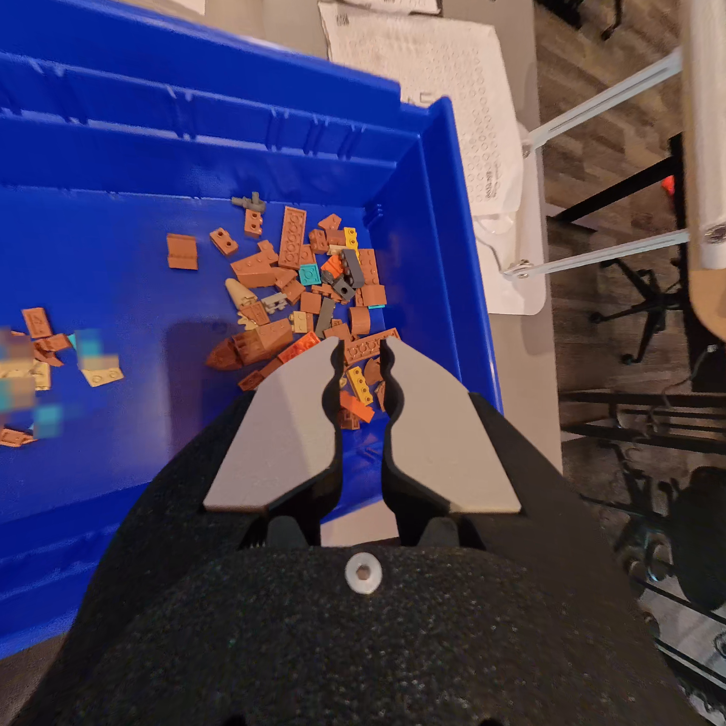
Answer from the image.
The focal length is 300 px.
depth reading for the spot at column 420, row 607 (mm)	46
depth reading for the spot at column 560, row 306 (mm)	1688
depth reading for the spot at column 710, row 382 (mm)	1040
depth reading for the spot at column 472, row 85 (mm)	281
depth reading for the spot at column 483, row 348 (mm)	185
depth reading for the spot at column 594, row 354 (mm)	1793
camera range to the spot at column 724, row 479 (mm)	1285
real distance the spot at column 560, row 306 to the spot at column 472, row 85 (mm)	1723
